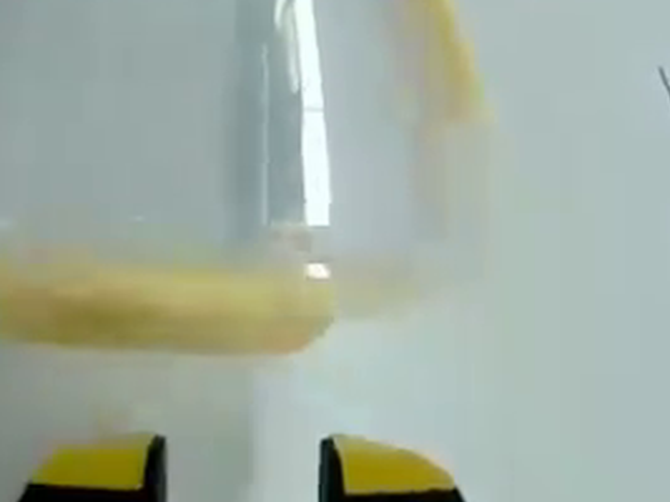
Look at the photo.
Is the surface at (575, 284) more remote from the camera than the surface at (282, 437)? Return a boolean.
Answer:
true
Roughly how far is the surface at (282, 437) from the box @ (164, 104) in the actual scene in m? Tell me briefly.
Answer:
They're about 0.125 metres apart.
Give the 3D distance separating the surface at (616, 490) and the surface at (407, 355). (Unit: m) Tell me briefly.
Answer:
It comes to 0.133 metres.
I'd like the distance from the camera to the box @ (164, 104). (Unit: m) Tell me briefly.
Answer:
It's about 0.183 metres away.
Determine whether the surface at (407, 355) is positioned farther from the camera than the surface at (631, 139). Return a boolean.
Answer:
false
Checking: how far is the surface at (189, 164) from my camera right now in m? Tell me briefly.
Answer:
Roughly 0.179 metres from the viewpoint.
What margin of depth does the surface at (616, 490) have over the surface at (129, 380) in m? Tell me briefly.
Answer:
0.055 metres behind.
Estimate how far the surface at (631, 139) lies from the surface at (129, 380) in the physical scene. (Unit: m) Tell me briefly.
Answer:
Somewhere around 0.309 metres.
